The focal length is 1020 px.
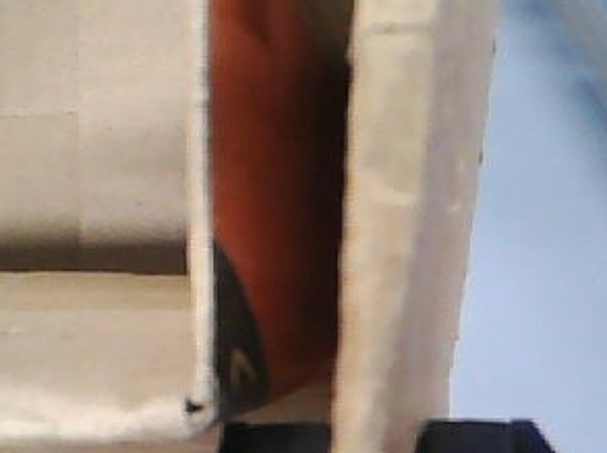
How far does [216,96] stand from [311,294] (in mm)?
34

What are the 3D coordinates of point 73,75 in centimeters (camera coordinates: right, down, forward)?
(-6.7, -4.5, 30.7)

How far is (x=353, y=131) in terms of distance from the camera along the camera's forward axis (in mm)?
93

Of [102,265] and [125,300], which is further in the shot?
[102,265]

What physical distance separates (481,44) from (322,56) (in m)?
0.030

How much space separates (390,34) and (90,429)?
0.205ft

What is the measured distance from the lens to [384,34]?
9.2cm

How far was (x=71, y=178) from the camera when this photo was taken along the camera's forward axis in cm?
30.4

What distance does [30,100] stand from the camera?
309mm

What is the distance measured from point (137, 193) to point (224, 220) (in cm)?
18.8

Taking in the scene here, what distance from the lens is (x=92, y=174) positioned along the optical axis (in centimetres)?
30.3

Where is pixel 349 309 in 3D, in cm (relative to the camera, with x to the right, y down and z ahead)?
(0.4, 0.7, 9.2)

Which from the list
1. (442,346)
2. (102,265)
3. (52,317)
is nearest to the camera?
(442,346)

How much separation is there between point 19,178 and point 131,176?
33mm

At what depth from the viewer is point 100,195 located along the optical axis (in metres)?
0.300

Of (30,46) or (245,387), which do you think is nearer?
(245,387)

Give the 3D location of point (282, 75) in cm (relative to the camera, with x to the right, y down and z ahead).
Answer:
(-0.3, -1.9, 13.0)

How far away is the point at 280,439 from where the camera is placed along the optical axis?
0.100m

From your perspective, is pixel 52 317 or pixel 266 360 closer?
pixel 266 360

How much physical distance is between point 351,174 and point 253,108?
2.9cm

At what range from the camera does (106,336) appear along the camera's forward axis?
16.2 centimetres

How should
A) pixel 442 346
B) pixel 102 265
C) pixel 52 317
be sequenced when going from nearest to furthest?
pixel 442 346, pixel 52 317, pixel 102 265

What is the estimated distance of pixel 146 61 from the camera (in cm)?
30.5
